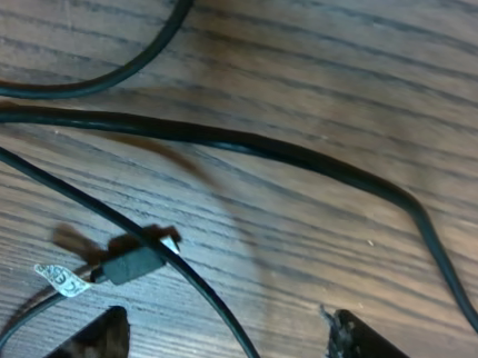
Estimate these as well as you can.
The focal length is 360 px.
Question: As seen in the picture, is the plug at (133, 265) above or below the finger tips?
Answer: above

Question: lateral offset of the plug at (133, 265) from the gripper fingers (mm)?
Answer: left: 35mm

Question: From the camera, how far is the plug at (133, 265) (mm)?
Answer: 132mm

